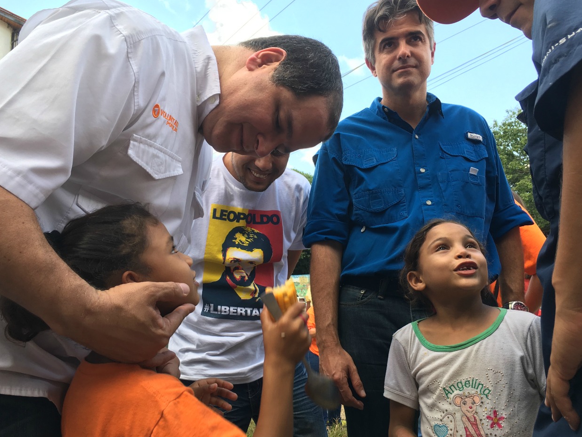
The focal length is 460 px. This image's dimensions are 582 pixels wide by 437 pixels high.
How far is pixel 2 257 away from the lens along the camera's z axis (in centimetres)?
99

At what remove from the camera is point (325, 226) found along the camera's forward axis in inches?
99.7

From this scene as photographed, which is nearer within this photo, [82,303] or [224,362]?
[82,303]

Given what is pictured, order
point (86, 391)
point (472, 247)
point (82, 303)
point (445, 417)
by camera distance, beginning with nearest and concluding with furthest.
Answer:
point (82, 303), point (86, 391), point (445, 417), point (472, 247)

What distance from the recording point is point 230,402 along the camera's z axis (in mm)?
2584

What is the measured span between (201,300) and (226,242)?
0.37 metres

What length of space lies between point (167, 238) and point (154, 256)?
0.30 feet

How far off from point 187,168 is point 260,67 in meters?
0.50

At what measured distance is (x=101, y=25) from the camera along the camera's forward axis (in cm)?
129

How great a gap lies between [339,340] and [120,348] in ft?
4.71

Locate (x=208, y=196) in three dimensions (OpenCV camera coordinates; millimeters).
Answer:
(-515, -135, 2870)

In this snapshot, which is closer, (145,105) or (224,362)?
(145,105)

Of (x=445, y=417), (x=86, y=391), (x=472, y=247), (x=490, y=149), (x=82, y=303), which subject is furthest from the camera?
(x=490, y=149)

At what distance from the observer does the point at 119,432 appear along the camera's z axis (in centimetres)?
119

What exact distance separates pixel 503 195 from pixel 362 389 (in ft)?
4.56

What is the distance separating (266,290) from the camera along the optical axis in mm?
1433

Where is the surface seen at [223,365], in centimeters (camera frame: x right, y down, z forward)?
(-37, 82, 256)

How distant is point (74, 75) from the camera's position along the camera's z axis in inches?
45.9

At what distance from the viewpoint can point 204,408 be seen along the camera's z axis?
3.91ft

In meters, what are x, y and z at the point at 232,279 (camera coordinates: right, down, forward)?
(-0.34, 0.35, 2.68)

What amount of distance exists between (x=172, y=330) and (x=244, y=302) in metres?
1.44

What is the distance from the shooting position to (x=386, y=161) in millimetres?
2537

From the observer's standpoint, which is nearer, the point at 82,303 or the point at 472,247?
the point at 82,303
